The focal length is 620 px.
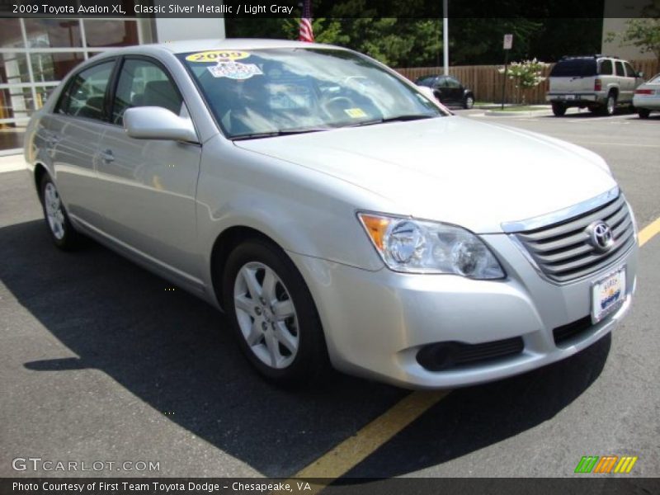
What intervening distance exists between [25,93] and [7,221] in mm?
7585

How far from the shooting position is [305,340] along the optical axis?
2.70 m

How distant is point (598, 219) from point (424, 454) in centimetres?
125

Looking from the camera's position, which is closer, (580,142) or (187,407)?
(187,407)

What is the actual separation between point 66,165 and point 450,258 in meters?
3.43

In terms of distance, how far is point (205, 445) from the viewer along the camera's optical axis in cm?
264

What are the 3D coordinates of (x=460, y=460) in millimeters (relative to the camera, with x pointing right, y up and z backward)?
(520, -848, -2475)

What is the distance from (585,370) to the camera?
3.06 meters

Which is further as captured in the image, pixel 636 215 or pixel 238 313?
pixel 636 215

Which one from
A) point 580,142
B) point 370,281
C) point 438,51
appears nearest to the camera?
point 370,281

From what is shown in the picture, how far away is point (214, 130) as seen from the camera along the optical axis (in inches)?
125

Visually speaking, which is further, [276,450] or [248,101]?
[248,101]

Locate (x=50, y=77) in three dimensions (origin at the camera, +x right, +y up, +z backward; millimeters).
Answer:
(-5962, 3637, -13289)

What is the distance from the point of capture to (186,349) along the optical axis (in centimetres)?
353

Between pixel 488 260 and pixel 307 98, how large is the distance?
168cm

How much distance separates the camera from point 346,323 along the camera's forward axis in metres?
2.50

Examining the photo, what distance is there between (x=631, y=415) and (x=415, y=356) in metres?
1.07

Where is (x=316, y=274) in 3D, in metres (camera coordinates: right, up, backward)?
(-0.06, -0.11, -2.55)

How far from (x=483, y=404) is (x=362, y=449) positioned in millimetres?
629

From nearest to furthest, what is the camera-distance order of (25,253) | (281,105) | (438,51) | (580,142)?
(281,105) → (25,253) → (580,142) → (438,51)

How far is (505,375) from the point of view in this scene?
8.01ft

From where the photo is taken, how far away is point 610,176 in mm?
3117

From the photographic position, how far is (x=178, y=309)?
4.09 meters
